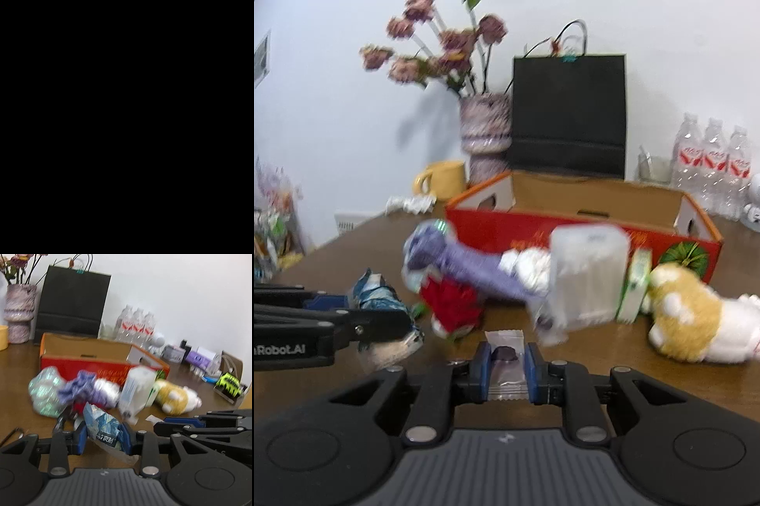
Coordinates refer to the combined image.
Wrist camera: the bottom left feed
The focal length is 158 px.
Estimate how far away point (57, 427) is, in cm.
22.6
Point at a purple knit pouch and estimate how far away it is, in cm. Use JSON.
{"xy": [82, 386], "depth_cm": 20.1}
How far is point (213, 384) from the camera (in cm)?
66.5
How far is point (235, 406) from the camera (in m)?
0.480
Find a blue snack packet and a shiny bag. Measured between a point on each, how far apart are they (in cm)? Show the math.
Blue snack packet: at (103, 426), depth ≈ 13.7 cm
Shiny bag: at (46, 392), depth ≈ 22.9 cm
Difference in the image plane ≈ 9.3 cm
Depth difference = 22.9 − 13.7 = 9.2 cm
Distance = √(difference in the image plane² + depth difference²) = √(9.3² + 9.2²) = 13.1 cm
